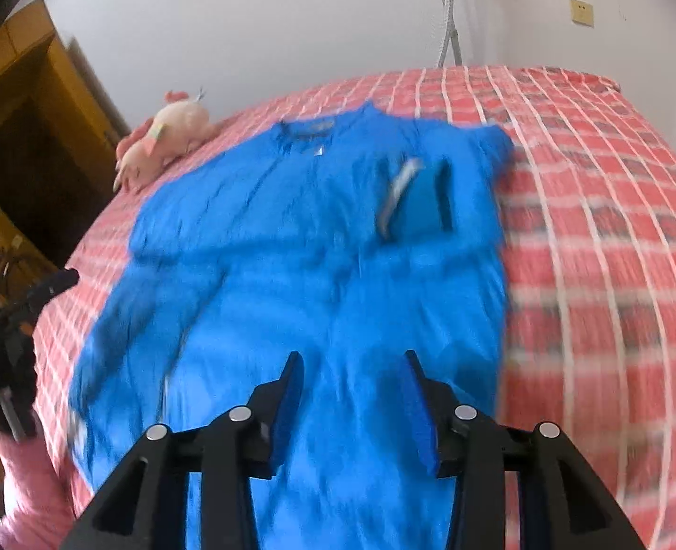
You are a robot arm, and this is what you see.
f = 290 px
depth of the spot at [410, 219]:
19.9 centimeters
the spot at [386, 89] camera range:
46.8 centimeters
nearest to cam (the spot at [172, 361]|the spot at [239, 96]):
the spot at [172, 361]
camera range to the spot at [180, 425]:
17.0 centimeters
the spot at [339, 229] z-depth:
21.1 centimeters
